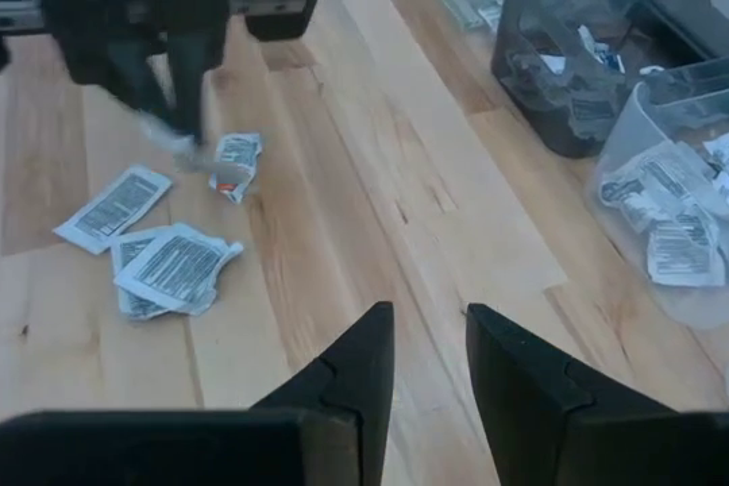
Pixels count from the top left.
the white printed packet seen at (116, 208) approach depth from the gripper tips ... 15.8 centimeters
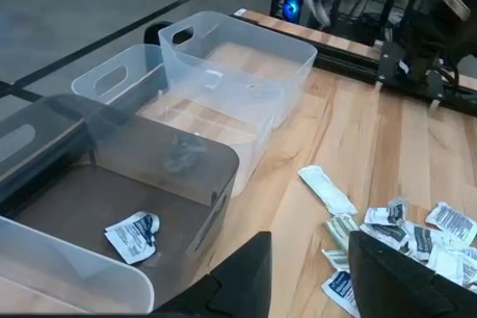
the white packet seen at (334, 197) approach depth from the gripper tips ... 27.9 centimeters
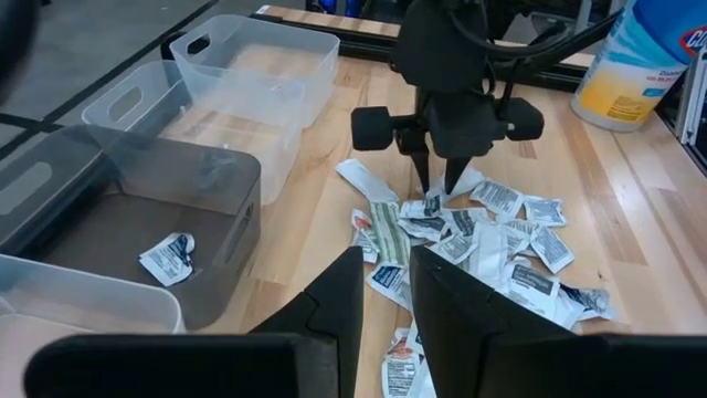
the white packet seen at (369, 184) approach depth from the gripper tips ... 31.1 centimeters
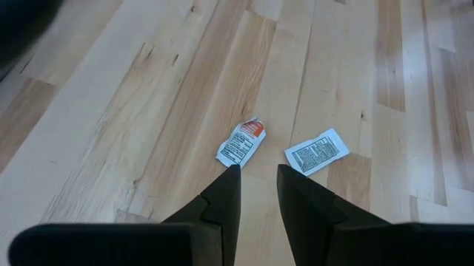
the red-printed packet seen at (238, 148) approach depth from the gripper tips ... 10.7 centimeters
